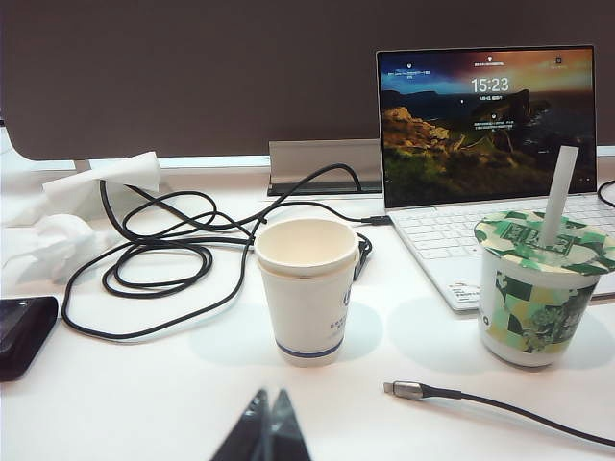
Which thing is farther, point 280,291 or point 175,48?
point 175,48

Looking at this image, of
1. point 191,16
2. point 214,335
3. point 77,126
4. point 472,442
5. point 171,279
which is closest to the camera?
point 472,442

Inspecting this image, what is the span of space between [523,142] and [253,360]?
45.9 centimetres

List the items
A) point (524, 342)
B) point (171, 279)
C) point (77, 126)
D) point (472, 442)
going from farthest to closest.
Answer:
point (77, 126) → point (171, 279) → point (524, 342) → point (472, 442)

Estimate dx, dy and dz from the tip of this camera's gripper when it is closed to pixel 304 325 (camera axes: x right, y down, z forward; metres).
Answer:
(0.001, 0.028, 0.211)

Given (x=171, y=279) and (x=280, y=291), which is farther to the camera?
(x=171, y=279)

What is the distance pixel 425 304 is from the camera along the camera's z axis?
396 mm

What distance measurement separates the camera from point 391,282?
429 millimetres

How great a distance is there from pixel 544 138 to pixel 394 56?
22.9 centimetres

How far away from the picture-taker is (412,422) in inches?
11.22

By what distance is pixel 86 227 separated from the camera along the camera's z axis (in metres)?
0.521

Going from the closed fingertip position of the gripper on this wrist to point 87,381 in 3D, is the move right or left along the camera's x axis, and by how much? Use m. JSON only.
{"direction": "left", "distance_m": 0.158}

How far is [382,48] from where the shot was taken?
0.662m

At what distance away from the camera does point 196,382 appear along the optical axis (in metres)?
0.319

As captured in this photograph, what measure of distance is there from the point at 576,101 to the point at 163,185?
60.0 centimetres

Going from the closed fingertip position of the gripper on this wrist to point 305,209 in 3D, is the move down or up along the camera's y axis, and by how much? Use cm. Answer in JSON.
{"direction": "up", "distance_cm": 6.7}

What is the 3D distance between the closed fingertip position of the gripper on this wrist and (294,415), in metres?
0.213

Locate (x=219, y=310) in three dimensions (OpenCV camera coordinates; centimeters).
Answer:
(-8.7, 7.2, 39.5)

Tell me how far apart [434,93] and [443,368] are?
1.209 ft

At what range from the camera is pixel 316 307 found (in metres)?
0.298

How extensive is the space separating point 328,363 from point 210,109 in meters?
0.502

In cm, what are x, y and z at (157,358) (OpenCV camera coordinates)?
(-12.4, 9.9, 34.2)

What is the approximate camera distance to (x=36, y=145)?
720 millimetres

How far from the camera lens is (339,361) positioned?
13.22 inches

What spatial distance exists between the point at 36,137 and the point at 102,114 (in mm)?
121

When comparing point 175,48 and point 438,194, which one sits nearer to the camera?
point 438,194

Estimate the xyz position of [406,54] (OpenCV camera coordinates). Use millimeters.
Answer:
(115, -223, 552)
